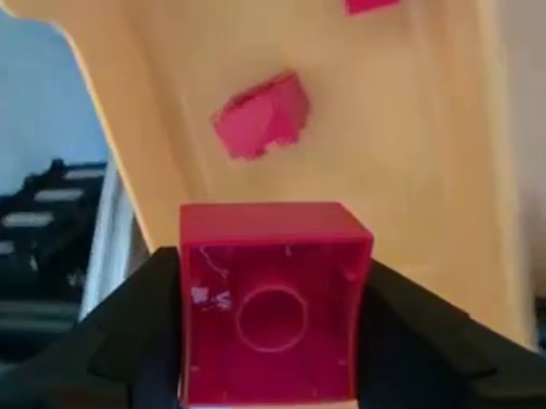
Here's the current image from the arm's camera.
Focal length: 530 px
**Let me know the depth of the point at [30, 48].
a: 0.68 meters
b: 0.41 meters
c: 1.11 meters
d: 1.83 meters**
c

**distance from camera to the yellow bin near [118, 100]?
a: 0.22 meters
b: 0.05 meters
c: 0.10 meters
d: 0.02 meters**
a

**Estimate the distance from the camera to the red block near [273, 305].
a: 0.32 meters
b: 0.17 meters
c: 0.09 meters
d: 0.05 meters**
c

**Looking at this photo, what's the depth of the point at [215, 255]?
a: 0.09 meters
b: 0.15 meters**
a

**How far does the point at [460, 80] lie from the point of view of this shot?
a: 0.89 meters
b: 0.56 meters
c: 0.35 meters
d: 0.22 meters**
d

